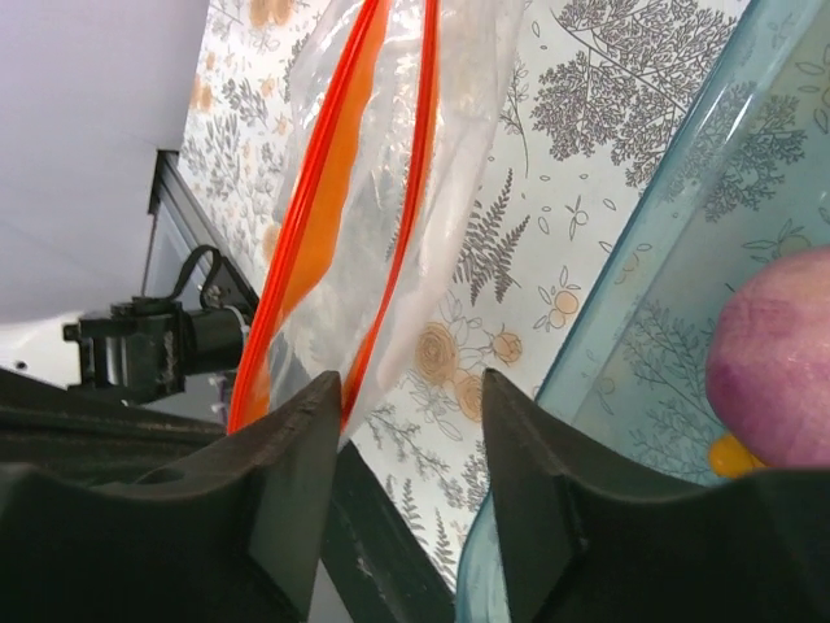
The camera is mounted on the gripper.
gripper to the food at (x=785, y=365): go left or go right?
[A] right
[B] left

A

